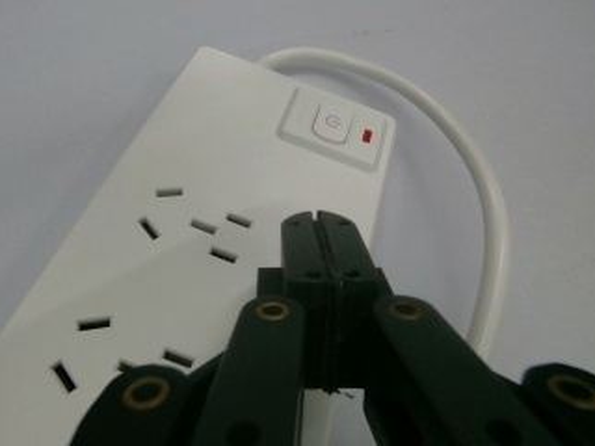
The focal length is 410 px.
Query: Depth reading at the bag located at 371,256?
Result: This photo doesn't show any bag.
Query: Measure the straight-line distance from the surface at 449,235 to the switch located at 331,127.
Result: About 2.7 inches.
Query: Find the distance between the surface at 233,363 and the camera.
Result: About 2.3 inches.
